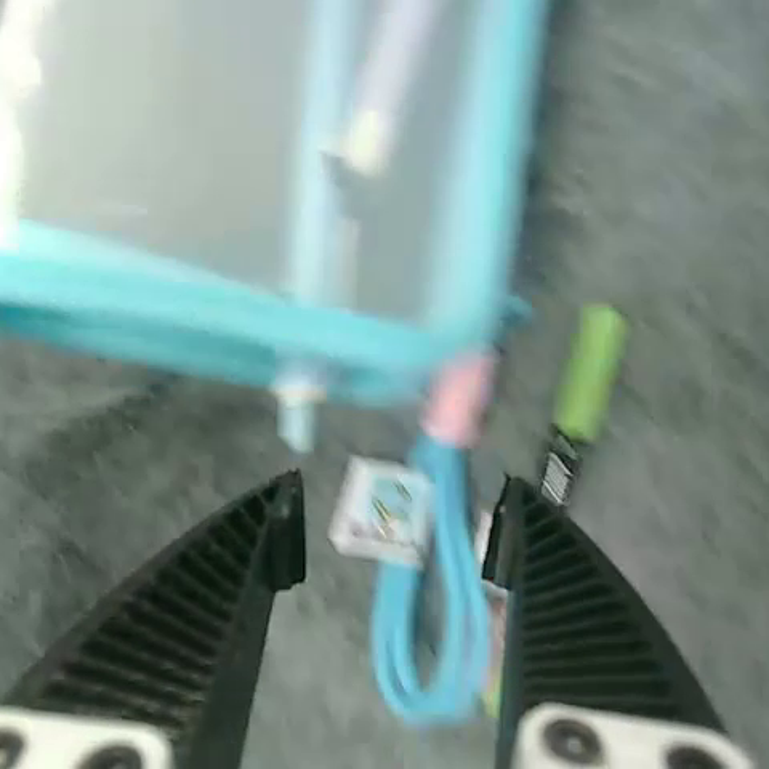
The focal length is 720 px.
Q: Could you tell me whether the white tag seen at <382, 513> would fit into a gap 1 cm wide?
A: no
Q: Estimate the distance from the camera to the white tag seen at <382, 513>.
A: 23.6 cm
